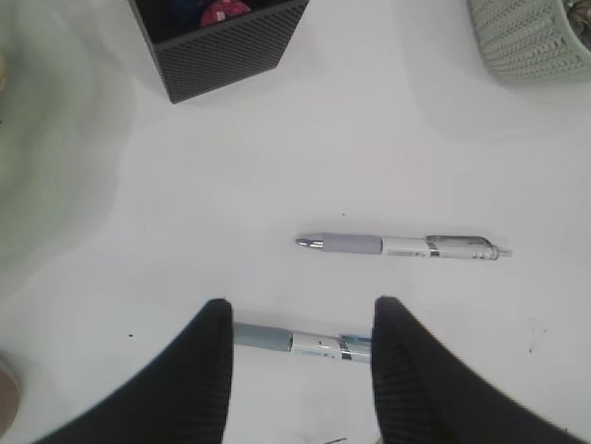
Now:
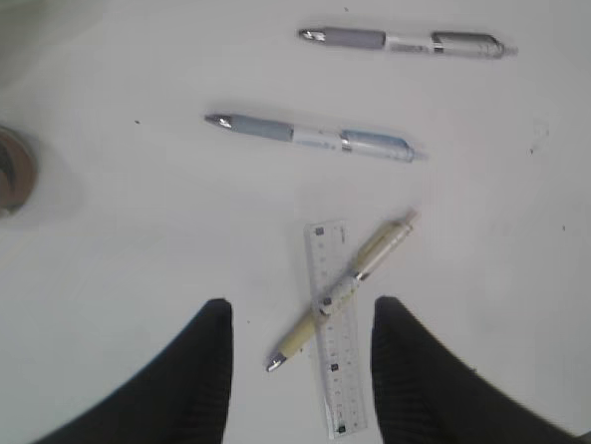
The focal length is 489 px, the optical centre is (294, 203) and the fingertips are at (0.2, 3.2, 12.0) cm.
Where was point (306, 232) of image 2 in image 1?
out of view
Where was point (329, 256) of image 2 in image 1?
out of view
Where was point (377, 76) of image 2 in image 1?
[374, 278]
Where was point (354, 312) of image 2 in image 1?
out of view
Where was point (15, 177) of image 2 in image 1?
out of view
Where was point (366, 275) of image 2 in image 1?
out of view
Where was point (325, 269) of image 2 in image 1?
out of view
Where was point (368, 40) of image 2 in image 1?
[366, 246]
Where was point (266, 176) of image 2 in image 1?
[263, 387]
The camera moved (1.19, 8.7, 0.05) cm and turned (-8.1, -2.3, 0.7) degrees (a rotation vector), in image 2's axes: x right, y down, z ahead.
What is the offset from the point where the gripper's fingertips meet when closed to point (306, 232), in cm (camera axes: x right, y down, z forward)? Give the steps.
In image 1: out of view, so can't triangulate
Depth ~ 32.9 cm
Right of the camera = (x - centre x) * depth / focal length = (306 - 294) * 32.9 / 489 = 0.8 cm
Down from the camera = (y - centre y) * depth / focal length = (232 - 203) * 32.9 / 489 = 2.0 cm
From the fingertips = (right, down, depth) - fingertips = (0.8, 2.0, 32.9) - (0.2, 3.2, 12.0) = (0.6, -1.2, 20.9) cm
Between the fingers? no
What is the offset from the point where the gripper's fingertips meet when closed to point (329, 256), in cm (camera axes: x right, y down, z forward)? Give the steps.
In image 1: out of view, so can't triangulate
Depth ~ 32.4 cm
Right of the camera = (x - centre x) * depth / focal length = (329 - 294) * 32.4 / 489 = 2.3 cm
Down from the camera = (y - centre y) * depth / focal length = (256 - 203) * 32.4 / 489 = 3.5 cm
From the fingertips = (right, down, depth) - fingertips = (2.3, 3.5, 32.4) - (0.2, 3.2, 12.0) = (2.1, 0.3, 20.4) cm
Between the fingers? no
